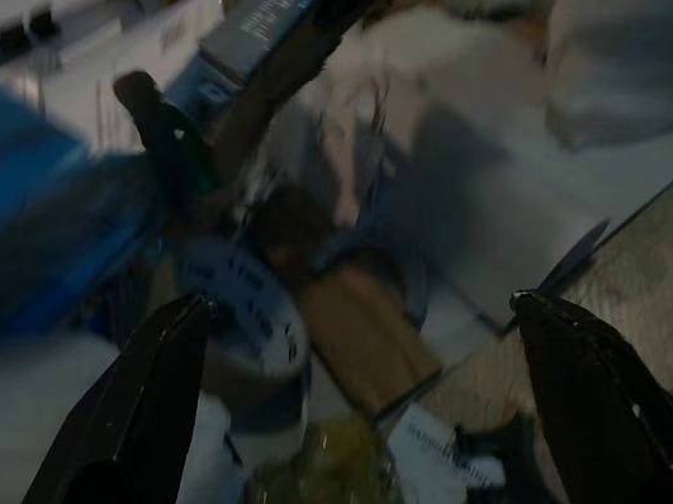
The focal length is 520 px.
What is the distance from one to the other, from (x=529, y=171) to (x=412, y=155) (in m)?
0.056

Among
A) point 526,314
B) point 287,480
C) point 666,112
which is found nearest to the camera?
point 526,314

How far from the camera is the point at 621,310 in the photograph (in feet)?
0.680

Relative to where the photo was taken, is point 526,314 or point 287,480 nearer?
point 526,314

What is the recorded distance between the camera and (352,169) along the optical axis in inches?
10.39

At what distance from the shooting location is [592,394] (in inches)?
3.12

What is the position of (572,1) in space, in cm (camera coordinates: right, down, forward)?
(12.7, -13.5, 27.4)

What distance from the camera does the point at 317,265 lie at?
10.00 inches

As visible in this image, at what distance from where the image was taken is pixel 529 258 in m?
0.215

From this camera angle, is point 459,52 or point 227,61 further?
point 459,52

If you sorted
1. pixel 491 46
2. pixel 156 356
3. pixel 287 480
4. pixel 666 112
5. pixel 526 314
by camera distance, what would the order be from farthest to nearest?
pixel 491 46 → pixel 666 112 → pixel 287 480 → pixel 526 314 → pixel 156 356

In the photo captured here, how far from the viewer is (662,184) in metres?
0.226

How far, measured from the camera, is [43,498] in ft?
0.196

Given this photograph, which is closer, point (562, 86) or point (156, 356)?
point (156, 356)

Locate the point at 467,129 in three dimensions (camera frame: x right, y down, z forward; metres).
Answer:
(0.064, -0.060, 0.251)

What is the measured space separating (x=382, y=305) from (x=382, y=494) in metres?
0.083

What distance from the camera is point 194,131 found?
16.8 centimetres

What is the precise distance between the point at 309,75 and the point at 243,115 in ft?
0.163

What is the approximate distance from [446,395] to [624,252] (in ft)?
0.320

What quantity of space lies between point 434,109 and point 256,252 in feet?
0.385

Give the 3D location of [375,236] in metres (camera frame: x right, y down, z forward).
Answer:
(0.019, -0.008, 0.256)

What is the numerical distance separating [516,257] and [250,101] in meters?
0.126

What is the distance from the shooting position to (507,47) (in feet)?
0.979
